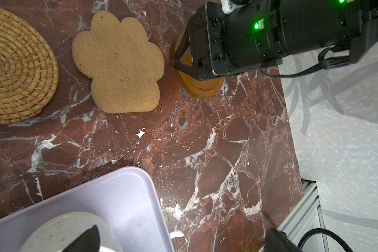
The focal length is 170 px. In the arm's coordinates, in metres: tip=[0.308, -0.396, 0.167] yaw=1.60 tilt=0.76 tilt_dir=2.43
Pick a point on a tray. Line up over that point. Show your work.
Tray: pixel (128, 200)
Where the gripper would land: (115, 191)
Offset right in the picture ≈ 0.017 m
Offset up in the picture ≈ -0.012 m
Picture right, in the arm's axes = (cos(yaw), sin(yaw)) = (cos(1.60), sin(1.60)) = (-0.029, 1.000)
Picture up, in the arm's axes = (-sin(yaw), cos(yaw)) = (-1.000, -0.029)
Move = offset right · picture right + offset up · picture up = 0.017 · (-0.029, 1.000) + (-0.012) · (-1.000, -0.029) = (0.012, 0.017) m
New position = tip + move = (0.308, -0.396) + (0.012, 0.017) = (0.320, -0.379) m
Length of the move = √(0.012² + 0.017²) = 0.021 m
Already lined up (within 0.02 m)? 0.021 ≥ 0.02, so no
